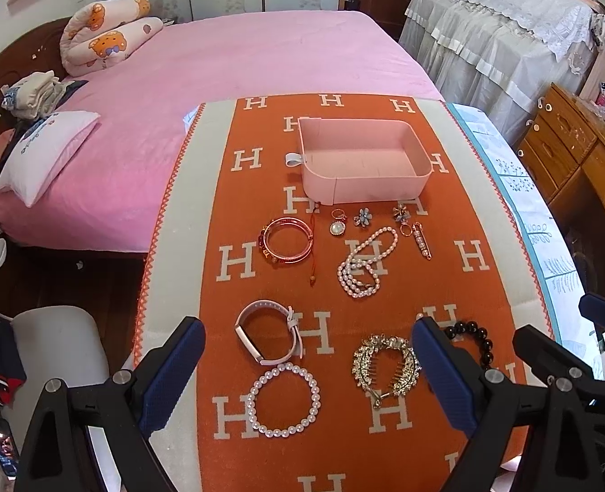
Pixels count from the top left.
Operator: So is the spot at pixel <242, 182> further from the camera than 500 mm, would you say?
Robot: no
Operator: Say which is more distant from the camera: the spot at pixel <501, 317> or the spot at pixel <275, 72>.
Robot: spot at pixel <275, 72>
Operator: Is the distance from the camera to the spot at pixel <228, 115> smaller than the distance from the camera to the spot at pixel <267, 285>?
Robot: no
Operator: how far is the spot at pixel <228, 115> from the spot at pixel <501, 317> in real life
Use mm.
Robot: 544
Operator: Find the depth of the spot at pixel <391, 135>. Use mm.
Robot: 401
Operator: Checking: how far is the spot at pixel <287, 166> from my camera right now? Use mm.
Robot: 392
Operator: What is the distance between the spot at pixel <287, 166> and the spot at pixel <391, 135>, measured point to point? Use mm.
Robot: 173
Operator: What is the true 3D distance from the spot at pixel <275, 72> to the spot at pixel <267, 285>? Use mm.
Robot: 824
